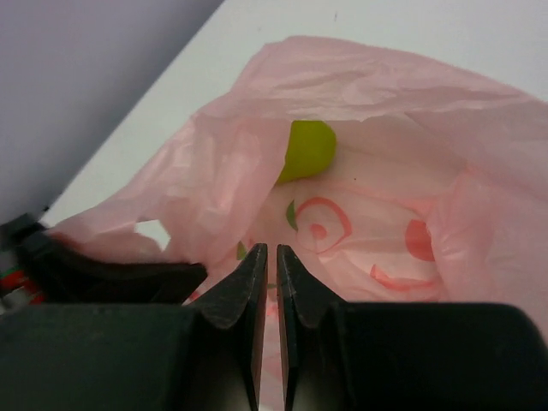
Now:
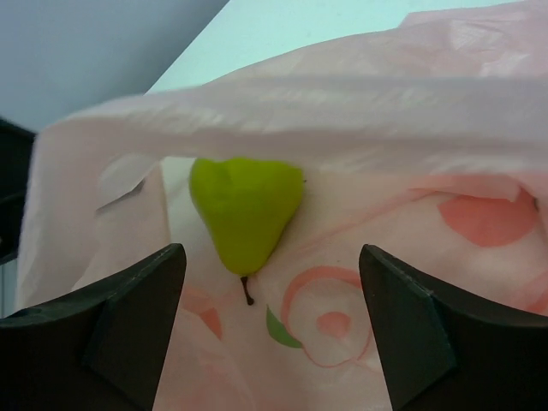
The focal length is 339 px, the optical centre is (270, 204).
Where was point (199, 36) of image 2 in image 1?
[179, 59]
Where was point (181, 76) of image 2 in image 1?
[171, 95]
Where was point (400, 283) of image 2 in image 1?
on the gripper
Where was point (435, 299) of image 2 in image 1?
on the gripper
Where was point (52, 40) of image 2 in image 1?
[42, 64]
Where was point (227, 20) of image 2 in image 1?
[205, 47]
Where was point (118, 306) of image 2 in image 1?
on the gripper
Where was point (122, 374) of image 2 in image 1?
on the gripper
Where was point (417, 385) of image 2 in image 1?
on the gripper
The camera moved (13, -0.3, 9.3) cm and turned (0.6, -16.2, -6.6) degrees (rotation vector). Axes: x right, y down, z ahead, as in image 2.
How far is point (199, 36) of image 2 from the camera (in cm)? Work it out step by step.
In image 1: (179, 59)
Lens distortion: small
Corrected for the turn = (179, 59) rotated by (-0.6, 16.2, 6.6) degrees = (293, 63)
Shift in x = 293 - 199 = 94 px
Pixels from centre = 293 - 270 = 23 px
Depth = (focal length * move right - pixels from centre * move ahead) / shift = (339 * 13 - 23 * 9.3) / 94 = (4407 - 213.9) / 94 = 4193.1 / 94 = 44.6 cm
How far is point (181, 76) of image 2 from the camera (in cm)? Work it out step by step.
In image 1: (171, 95)
Lens distortion: small
Corrected for the turn = (171, 95) rotated by (-0.6, 16.2, 6.6) degrees = (282, 98)
Shift in x = 282 - 181 = 101 px
Pixels from centre = 282 - 270 = 12 px
Depth = (focal length * move right - pixels from centre * move ahead) / shift = (339 * 13 - 12 * 9.3) / 101 = (4407 - 111.6) / 101 = 4295.4 / 101 = 42.5 cm
